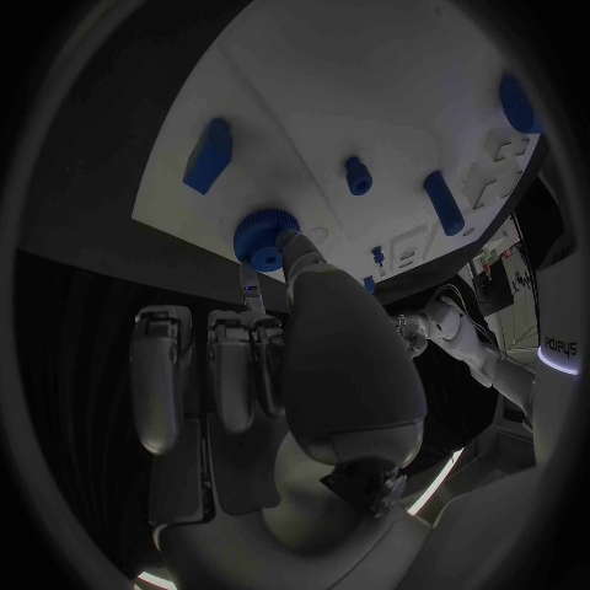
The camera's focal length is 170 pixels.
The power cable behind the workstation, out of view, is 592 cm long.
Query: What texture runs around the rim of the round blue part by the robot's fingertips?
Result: Fine ridges or teeth
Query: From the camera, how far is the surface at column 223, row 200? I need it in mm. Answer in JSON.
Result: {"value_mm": 104}
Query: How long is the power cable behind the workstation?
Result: The power cable is 592 cm long.
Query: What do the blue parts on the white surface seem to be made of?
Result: They seem to be made of plastic.
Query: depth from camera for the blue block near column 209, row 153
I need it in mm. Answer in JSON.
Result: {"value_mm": 51}
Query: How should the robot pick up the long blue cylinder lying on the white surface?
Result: Grip it gently around its middle
